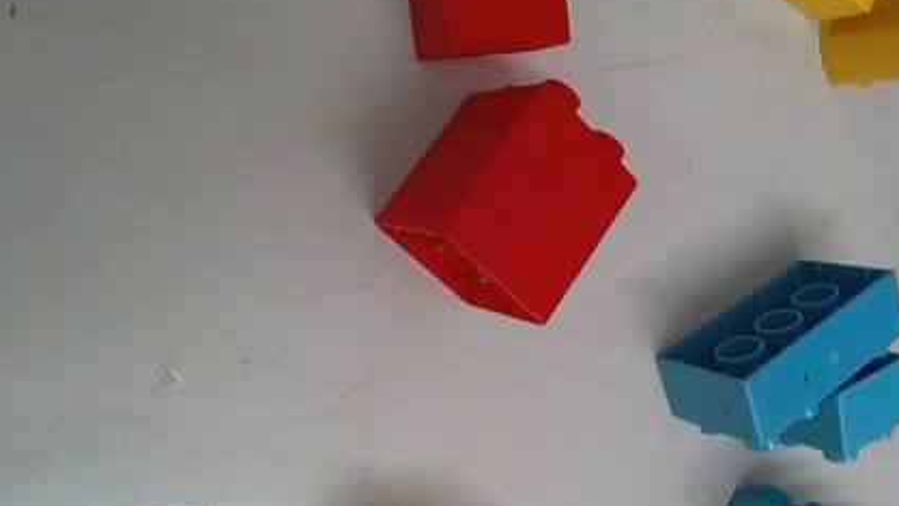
### Would swinging the camera right bring the blue lego at (751, 373) closer to the middle of the image? Return JSON.
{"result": "yes"}

### Which side should I shove the blue lego at (751, 373) from, right or left, so it slides out of the frame across the closer side edge? Return JSON.
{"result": "left"}

